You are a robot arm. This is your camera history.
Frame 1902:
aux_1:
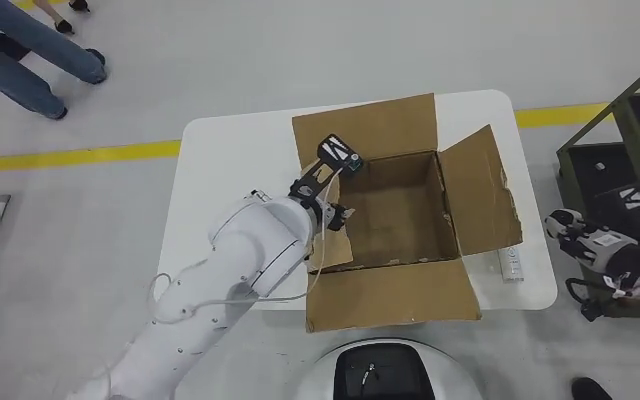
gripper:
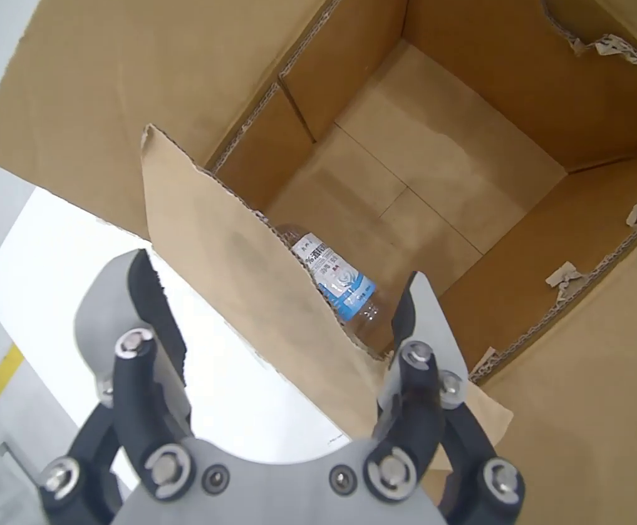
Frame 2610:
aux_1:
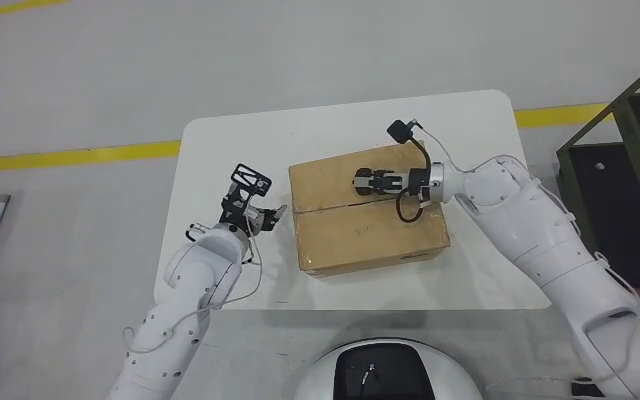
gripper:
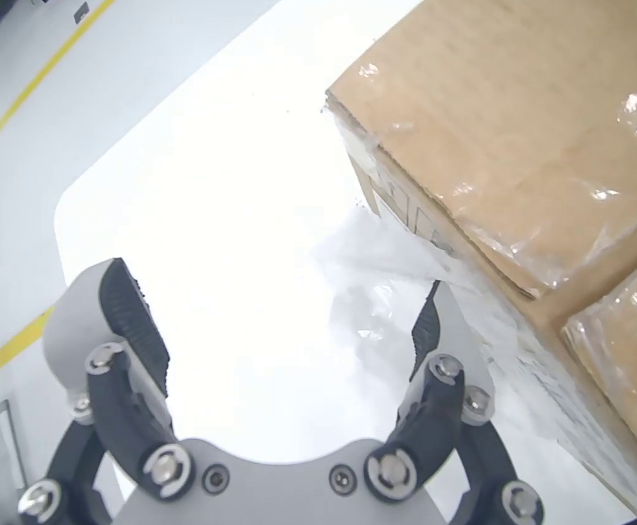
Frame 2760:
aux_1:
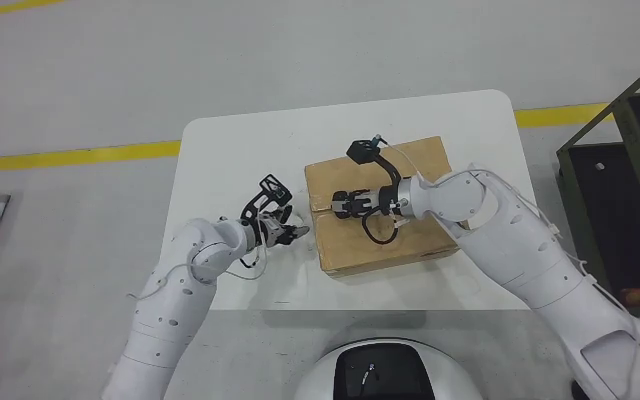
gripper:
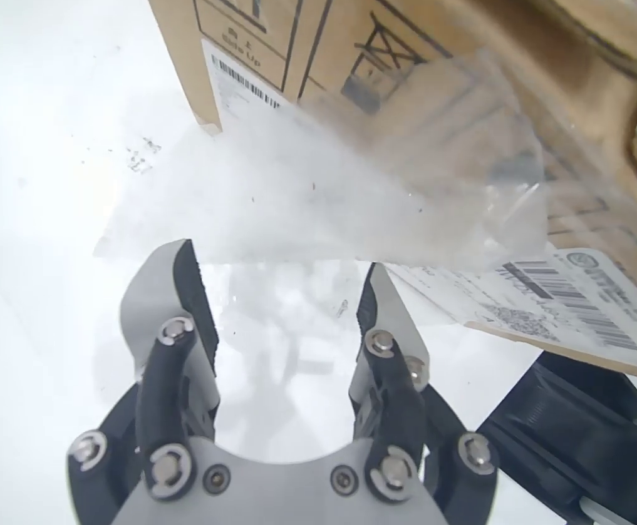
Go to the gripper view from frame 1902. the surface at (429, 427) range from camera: 7.1 cm
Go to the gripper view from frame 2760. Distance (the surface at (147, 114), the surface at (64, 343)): 16.1 cm
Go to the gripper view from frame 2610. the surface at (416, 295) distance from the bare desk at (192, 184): 28.4 cm
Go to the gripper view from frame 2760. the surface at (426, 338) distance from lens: 23.1 cm
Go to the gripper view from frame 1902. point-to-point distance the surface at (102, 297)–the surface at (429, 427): 9.5 cm
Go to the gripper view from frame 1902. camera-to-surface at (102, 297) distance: 8.0 cm
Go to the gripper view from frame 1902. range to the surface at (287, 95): 22.2 cm
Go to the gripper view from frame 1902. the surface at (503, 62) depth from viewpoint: 26.1 cm
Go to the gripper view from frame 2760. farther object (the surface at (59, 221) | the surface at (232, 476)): The surface at (59, 221)
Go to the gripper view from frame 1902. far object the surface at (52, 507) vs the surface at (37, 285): The surface at (37, 285)
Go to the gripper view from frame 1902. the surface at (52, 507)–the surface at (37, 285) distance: 56.2 cm
